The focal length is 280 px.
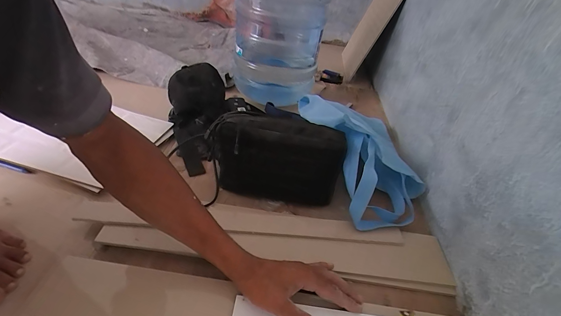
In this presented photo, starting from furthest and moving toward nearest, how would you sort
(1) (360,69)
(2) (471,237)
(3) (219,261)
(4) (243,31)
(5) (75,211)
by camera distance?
(1) (360,69)
(4) (243,31)
(5) (75,211)
(2) (471,237)
(3) (219,261)

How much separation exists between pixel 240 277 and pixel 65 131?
10.65 inches

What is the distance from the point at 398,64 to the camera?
92.3 cm

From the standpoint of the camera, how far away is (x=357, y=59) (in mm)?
1307

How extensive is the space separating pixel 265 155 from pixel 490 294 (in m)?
0.398

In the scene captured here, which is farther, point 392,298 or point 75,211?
point 75,211

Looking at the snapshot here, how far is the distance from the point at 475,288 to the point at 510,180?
0.171 metres

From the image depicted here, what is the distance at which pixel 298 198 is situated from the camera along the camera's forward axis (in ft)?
1.806

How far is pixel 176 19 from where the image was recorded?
1407mm

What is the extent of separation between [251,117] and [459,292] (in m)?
0.463

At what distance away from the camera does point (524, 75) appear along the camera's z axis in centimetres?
40.7

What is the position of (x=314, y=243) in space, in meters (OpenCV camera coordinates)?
(0.061, 0.153, 0.498)

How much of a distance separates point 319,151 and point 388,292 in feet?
0.860

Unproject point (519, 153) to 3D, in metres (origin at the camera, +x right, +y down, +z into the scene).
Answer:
(0.336, -0.006, 0.392)

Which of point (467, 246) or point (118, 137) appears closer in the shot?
point (118, 137)

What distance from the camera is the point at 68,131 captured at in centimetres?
27.8

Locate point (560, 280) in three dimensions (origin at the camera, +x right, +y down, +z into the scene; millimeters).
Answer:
(309, 136, 308)

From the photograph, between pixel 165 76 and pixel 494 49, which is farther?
pixel 165 76

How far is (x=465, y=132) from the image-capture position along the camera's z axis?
1.681ft

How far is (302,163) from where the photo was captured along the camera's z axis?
0.511m

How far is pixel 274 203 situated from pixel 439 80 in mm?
474

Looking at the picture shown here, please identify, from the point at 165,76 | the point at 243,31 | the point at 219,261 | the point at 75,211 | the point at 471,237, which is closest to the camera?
the point at 219,261

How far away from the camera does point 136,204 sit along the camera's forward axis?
0.366m
